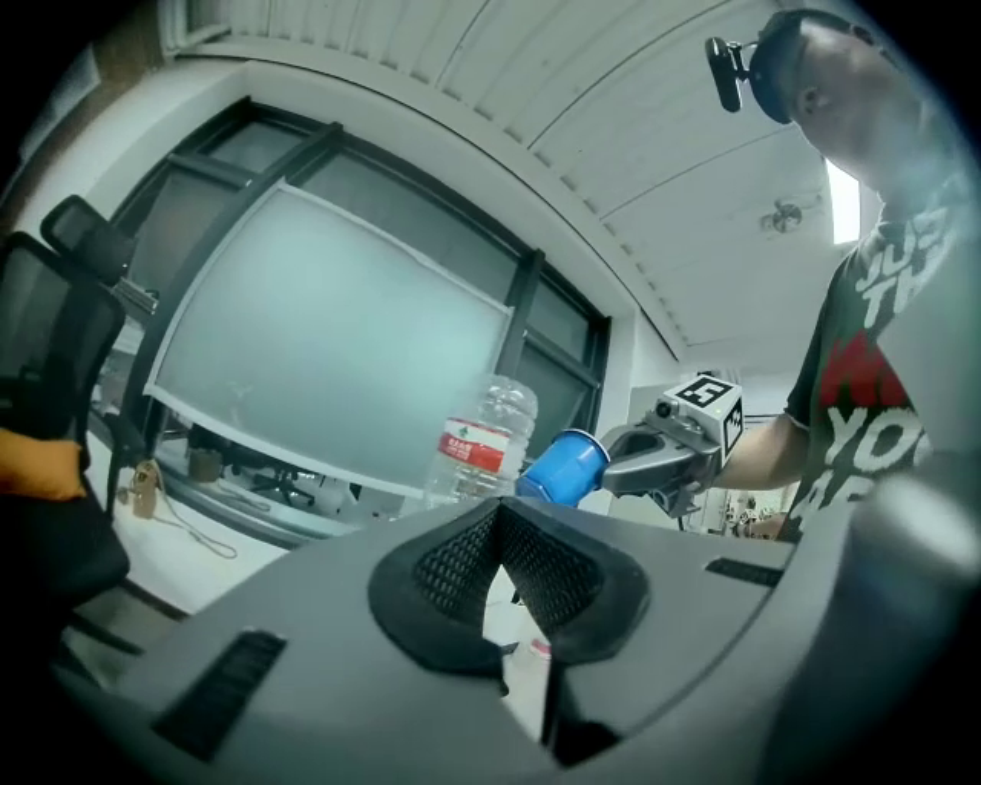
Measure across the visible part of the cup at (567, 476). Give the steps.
Physical size: about 5.5 cm
Edge pixels: (542, 454), (586, 494)
Apparent size = sqrt((586 - 542)^2 + (494 - 454)^2) = 59 px
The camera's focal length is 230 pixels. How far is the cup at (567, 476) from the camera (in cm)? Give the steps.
Depth = focal length * physical size / apparent size = 230 * 5.5 / 59 = 21.4 cm
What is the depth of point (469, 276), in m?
1.468
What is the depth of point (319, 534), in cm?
86.6
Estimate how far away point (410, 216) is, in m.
1.257
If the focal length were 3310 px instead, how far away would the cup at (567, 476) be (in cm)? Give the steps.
Depth = focal length * physical size / apparent size = 3310 * 5.5 / 59 = 308.6 cm
